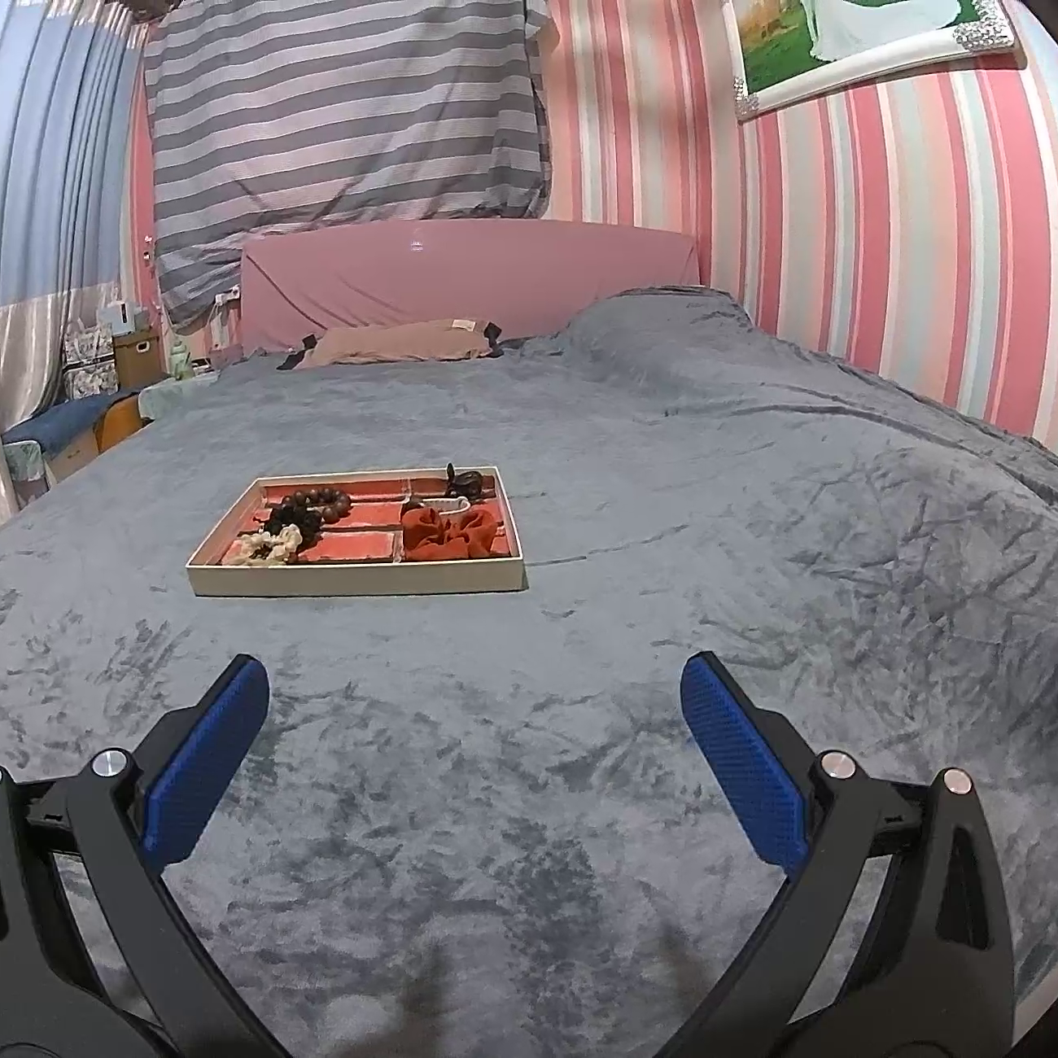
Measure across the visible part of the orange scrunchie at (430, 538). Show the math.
Actual span ≈ 9.1 cm
Edge pixels: (402, 534), (496, 531)
Apparent span = √((496 − 402)² + (534 − 531)²) = 94 px
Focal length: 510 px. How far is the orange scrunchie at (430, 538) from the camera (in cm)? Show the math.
Depth = focal length × actual span / apparent span = 510 × 9.1 / 94 = 49.4 cm
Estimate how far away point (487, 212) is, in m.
1.83
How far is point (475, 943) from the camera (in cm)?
18.1
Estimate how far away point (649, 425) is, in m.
0.91
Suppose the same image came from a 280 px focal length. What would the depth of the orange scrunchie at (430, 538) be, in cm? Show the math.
Depth = focal length × actual span / apparent span = 280 × 9.1 / 94 = 27.1 cm
